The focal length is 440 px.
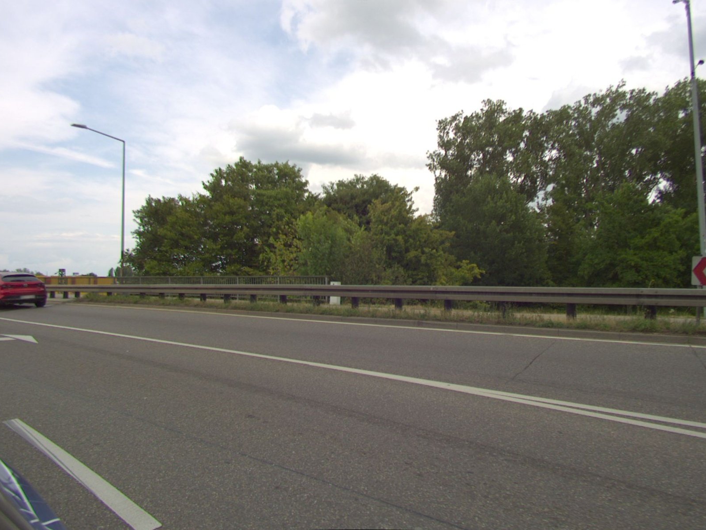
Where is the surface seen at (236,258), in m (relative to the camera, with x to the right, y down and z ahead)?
(-7.49, -0.40, 28.62)

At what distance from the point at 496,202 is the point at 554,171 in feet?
72.8

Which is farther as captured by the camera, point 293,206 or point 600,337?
point 293,206

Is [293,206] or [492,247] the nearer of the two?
[293,206]

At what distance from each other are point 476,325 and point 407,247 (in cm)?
1093

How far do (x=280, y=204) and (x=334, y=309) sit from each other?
664 inches

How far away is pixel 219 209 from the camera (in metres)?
25.0

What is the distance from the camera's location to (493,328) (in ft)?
27.6

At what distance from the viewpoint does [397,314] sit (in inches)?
395

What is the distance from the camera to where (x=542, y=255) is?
38.8 m

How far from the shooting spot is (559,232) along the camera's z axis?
45.9m

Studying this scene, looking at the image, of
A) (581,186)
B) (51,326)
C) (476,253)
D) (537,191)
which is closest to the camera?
(51,326)

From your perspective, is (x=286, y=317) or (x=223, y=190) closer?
(x=286, y=317)

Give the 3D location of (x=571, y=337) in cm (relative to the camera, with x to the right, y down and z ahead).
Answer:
(368, 119, 733)

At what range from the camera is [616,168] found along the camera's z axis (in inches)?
2660

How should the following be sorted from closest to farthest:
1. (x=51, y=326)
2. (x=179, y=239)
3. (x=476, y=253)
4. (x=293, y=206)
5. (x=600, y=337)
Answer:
(x=600, y=337) < (x=51, y=326) < (x=179, y=239) < (x=293, y=206) < (x=476, y=253)

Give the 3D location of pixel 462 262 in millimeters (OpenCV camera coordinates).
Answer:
(5253, -103, 21008)

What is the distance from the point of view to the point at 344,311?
1082 cm

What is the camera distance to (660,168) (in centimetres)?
6248

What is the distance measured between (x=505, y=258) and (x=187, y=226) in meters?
26.8

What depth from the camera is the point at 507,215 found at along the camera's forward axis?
126 feet

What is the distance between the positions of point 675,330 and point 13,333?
1214 cm

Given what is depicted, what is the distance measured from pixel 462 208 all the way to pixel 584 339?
35.1m
